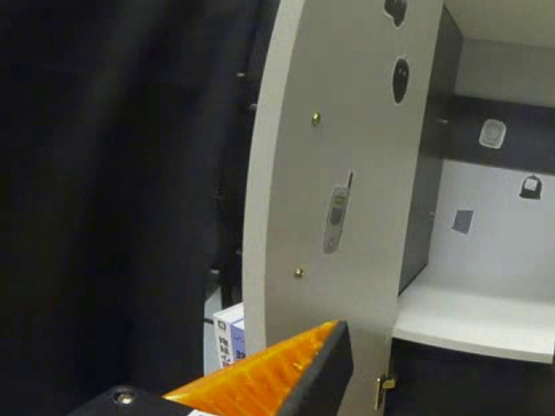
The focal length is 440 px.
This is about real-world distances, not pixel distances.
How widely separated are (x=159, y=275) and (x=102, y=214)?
0.591ft

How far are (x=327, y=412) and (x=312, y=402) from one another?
0.01 metres

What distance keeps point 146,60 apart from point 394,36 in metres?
0.45

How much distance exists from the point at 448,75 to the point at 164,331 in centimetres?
73.1

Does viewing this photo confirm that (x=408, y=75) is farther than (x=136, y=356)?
No

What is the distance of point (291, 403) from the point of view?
0.11 meters

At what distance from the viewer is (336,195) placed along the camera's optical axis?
0.26 m

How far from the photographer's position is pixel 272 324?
21.9 cm

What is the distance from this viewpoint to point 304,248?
0.24 m

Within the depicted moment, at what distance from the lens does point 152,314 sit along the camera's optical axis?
773 millimetres

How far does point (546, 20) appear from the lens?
38.4 cm

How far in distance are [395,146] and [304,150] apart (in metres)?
0.14

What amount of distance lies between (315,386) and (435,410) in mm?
495

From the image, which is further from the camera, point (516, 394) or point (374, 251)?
point (516, 394)

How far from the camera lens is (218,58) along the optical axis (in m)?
0.70

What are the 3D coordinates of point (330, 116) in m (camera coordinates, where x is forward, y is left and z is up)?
(0.228, -0.028, 0.056)

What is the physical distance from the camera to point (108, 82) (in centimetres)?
56.5

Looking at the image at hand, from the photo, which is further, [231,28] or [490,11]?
[231,28]

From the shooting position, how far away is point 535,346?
36.0 cm

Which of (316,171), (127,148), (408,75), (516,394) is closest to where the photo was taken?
(316,171)

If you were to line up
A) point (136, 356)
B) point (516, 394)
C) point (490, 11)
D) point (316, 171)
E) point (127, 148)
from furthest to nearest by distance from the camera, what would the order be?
point (136, 356), point (127, 148), point (516, 394), point (490, 11), point (316, 171)

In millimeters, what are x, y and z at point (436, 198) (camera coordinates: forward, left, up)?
(621, -243, 15)

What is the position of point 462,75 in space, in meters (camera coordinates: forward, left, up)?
(0.579, -0.276, 0.233)
